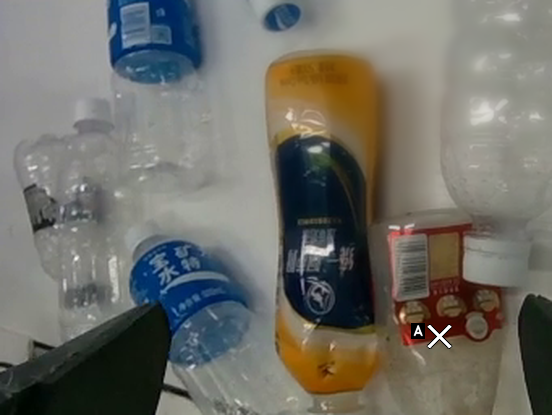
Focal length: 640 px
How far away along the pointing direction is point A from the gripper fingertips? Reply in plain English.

The remaining forward travel before the fingers are even with point A is 0.074 m.

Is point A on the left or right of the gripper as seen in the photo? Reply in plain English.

For alignment with point A, the direction of travel is right.

